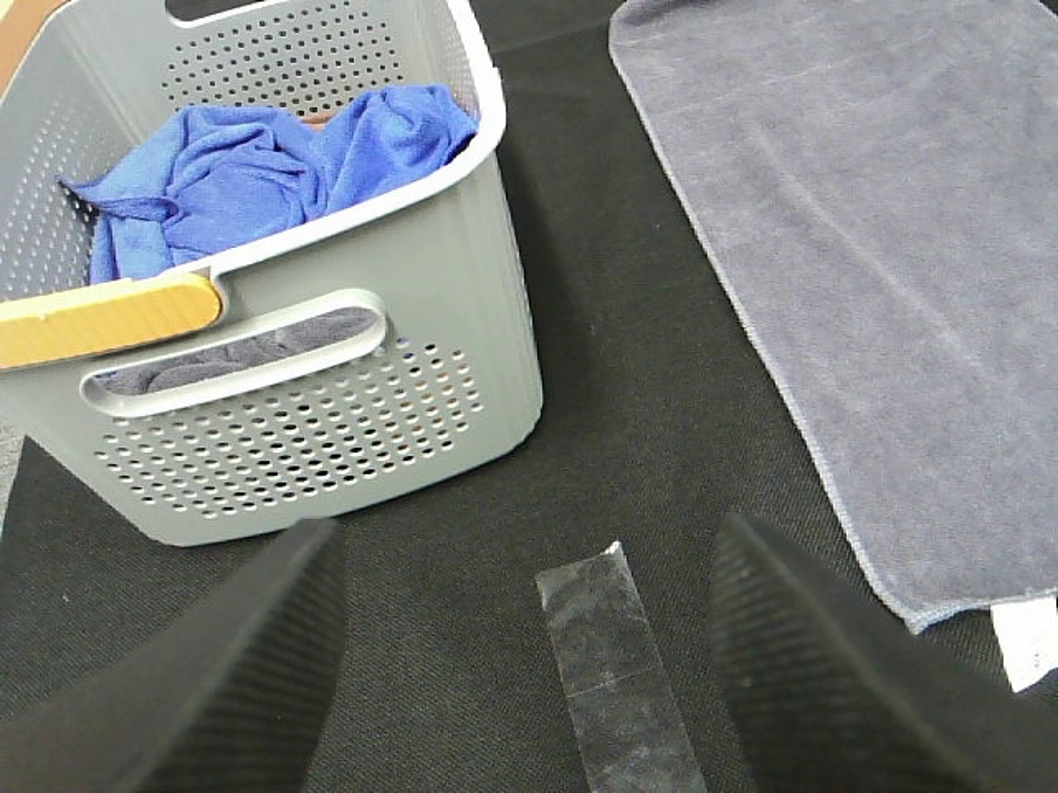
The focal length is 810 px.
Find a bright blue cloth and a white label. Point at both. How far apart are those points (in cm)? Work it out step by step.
Bright blue cloth: pixel (225, 177), depth ≈ 50.0 cm
White label: pixel (1027, 626), depth ≈ 33.5 cm
Offset in the image plane ≈ 44.6 cm
Depth offset = 50.0 - 33.5 = 16.5 cm
Total distance = √(offset in the image plane² + depth offset²) = √(44.6² + 16.5²) = 47.6 cm
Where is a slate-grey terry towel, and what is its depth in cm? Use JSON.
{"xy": [857, 149], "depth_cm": 54.7}
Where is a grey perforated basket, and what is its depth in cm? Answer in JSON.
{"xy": [339, 428], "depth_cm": 36.9}
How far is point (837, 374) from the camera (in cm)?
43.2
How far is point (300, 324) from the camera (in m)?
0.341
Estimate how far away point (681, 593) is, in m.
0.370
